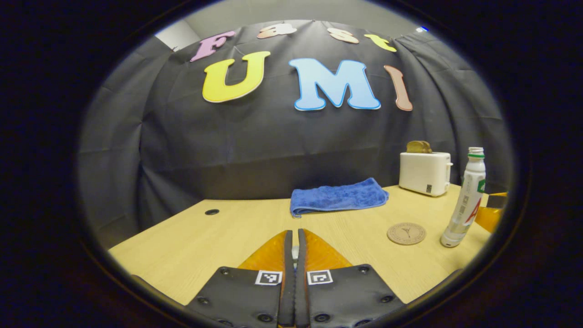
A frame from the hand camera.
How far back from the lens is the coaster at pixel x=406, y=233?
21.6 centimeters
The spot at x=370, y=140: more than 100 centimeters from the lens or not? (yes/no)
No
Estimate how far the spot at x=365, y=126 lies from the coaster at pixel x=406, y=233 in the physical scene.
49.2 centimeters
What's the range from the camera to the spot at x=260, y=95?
54.0 centimeters
